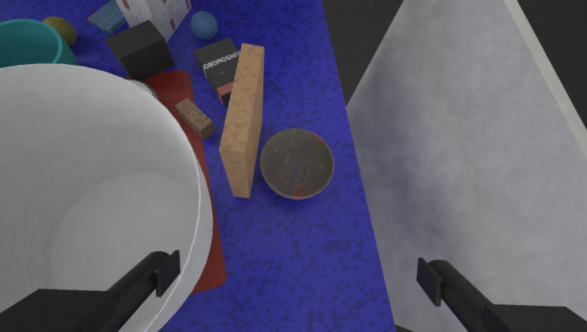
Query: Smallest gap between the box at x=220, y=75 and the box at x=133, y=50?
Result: about 3.4 centimeters
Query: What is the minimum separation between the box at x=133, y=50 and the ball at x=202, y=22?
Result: about 5.5 centimeters
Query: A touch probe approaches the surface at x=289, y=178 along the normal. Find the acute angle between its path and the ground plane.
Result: about 90°
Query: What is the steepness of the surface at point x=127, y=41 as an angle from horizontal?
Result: about 0°
